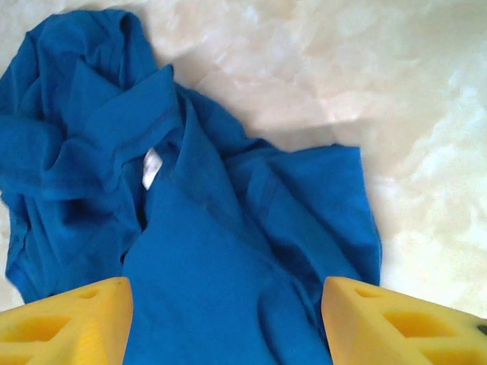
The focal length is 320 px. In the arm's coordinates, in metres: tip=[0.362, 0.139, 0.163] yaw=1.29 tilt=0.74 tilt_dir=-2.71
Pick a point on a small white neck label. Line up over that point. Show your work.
Small white neck label: pixel (152, 168)
Spot straight below the gripper: (325, 244)
Offset right in the image ≈ -0.137 m
Offset up in the image ≈ 0.052 m
Image right, in the arm's axes = (cos(yaw), sin(yaw)) = (cos(1.29), sin(1.29)) = (0.277, 0.961)
Image up, in the arm's axes = (-sin(yaw), cos(yaw)) = (-0.961, 0.277)
Move = offset right × image right + offset up × image up = -0.137 × (0.277, 0.961) + 0.052 × (-0.961, 0.277) = (-0.088, -0.117) m
Target = tip + move = (0.362, 0.139) + (-0.088, -0.117) = (0.274, 0.022) m
Distance to move = √((-0.088)² + (-0.117)²) = 0.146 m
Lined up to begin with (within 0.02 m)? 0.146 ≥ 0.02, so no
